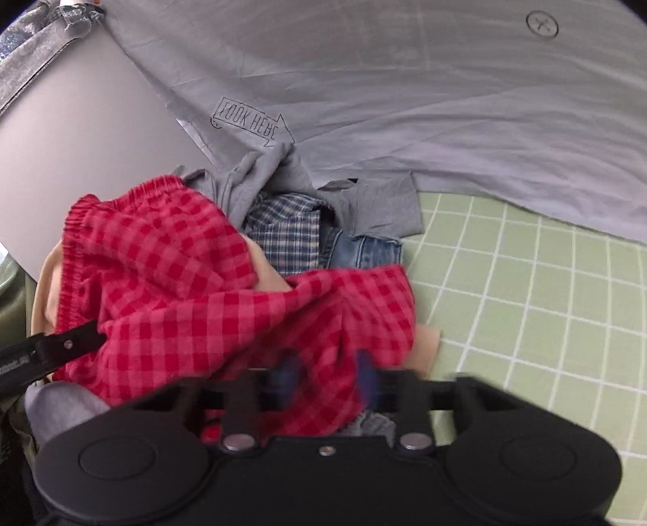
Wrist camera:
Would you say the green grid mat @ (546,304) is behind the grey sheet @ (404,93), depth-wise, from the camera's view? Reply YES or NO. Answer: NO.
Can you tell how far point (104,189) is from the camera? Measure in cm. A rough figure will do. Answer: The distance between the lens and point (104,189) is 41 cm.
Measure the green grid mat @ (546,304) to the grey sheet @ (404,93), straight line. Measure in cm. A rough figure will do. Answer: The actual distance between the green grid mat @ (546,304) and the grey sheet @ (404,93) is close to 26 cm.
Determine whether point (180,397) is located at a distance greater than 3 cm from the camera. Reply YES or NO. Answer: YES.
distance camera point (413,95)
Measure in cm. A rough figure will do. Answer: From where the picture was taken, point (413,95) is about 28 cm away.
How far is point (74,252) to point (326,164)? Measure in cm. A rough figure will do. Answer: A straight line from point (74,252) to point (326,164) would be 35 cm long.
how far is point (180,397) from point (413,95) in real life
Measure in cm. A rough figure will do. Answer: distance from point (413,95) to point (180,397) is roughly 34 cm
